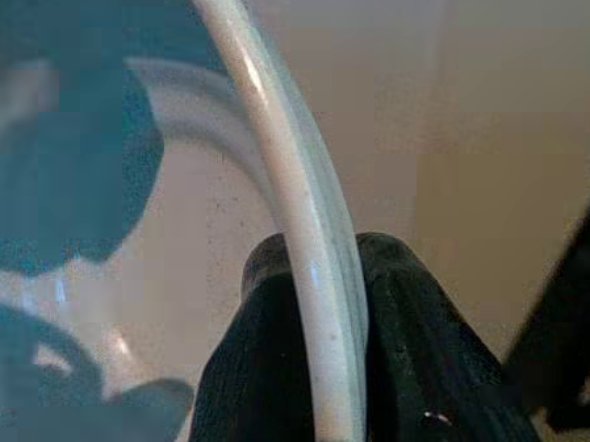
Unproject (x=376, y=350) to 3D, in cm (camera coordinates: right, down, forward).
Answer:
(1.0, 1.7, 6.8)

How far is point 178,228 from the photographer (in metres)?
0.126

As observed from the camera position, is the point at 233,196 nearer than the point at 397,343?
No

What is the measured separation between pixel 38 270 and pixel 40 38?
6.4cm

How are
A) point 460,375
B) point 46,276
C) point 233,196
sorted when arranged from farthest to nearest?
1. point 46,276
2. point 233,196
3. point 460,375

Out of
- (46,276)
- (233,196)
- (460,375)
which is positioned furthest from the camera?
(46,276)

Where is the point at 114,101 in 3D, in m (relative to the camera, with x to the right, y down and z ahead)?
(-0.042, -0.028, 0.123)

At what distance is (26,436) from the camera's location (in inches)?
5.71

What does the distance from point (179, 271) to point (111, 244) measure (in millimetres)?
24

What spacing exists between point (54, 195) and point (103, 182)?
17 millimetres

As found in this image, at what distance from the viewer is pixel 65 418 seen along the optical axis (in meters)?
0.145

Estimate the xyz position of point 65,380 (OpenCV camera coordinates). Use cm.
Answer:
(-6.4, 4.4, 14.7)

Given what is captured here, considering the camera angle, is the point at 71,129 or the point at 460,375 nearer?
the point at 460,375

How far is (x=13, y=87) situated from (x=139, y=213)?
45mm

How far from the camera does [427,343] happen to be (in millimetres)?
65

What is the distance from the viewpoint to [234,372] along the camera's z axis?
6.3 centimetres

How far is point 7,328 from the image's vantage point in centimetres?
15.0

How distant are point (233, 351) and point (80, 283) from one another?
94 mm

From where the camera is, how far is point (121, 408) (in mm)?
142

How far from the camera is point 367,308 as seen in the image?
7.1 centimetres

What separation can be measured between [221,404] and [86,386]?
0.330 feet

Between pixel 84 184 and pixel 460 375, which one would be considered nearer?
pixel 460 375

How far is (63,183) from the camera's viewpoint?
13.9cm
